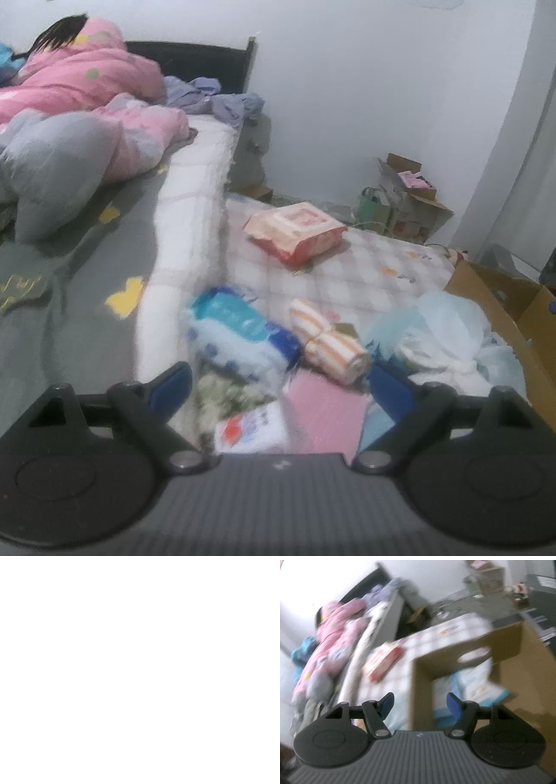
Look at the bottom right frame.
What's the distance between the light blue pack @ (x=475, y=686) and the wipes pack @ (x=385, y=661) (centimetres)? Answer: The distance is about 34.3 cm.
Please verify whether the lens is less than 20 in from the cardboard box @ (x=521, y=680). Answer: Yes
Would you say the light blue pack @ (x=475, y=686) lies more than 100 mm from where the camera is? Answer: Yes
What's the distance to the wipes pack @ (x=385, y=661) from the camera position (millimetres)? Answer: It's 490 mm away.
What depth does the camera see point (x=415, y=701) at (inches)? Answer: Roughly 10.4 in.
